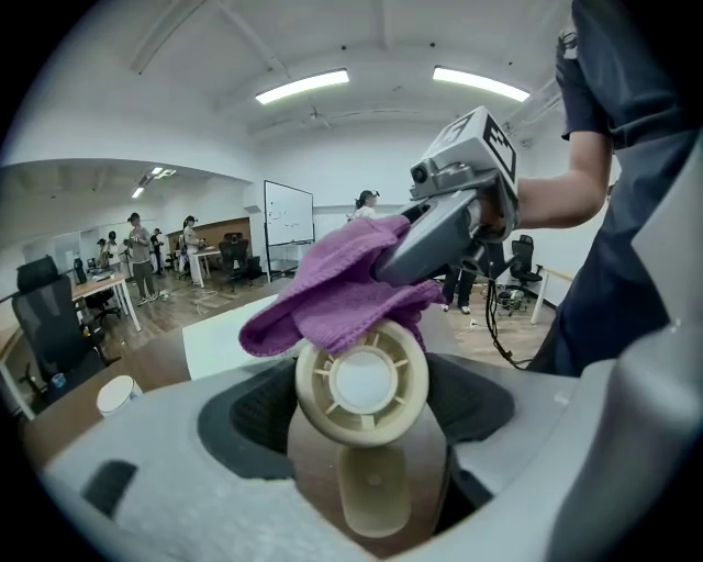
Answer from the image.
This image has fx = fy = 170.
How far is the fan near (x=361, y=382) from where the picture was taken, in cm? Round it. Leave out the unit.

7

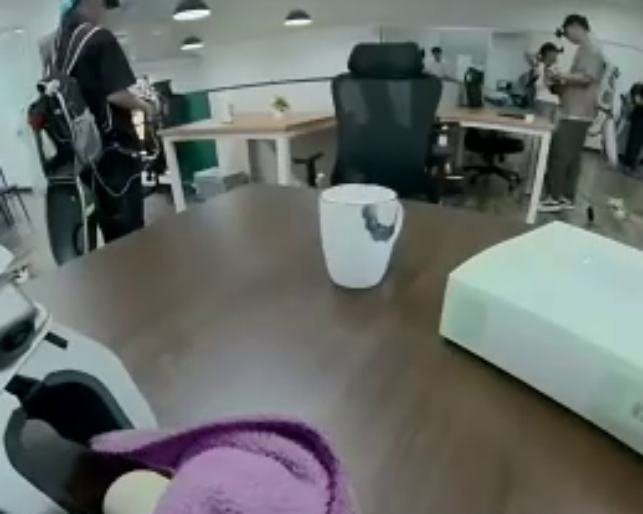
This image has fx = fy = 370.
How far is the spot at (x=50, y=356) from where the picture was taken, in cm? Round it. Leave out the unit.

15

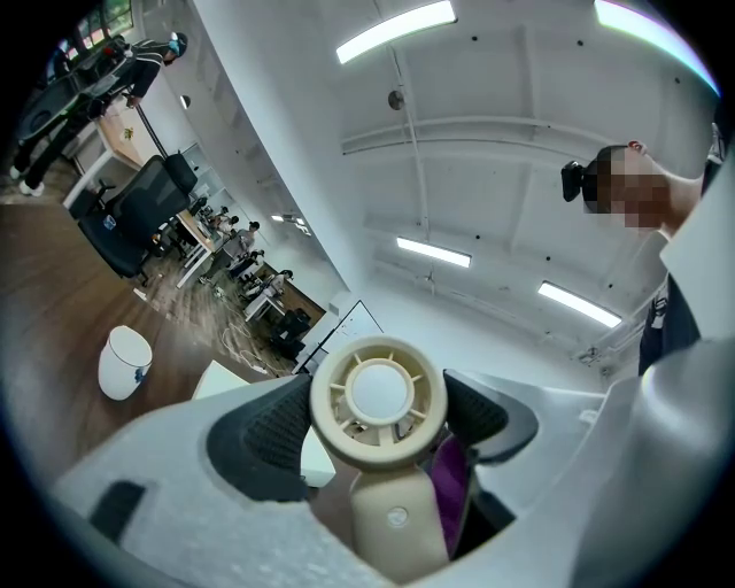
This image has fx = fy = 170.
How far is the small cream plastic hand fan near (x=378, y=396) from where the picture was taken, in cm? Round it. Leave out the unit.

7

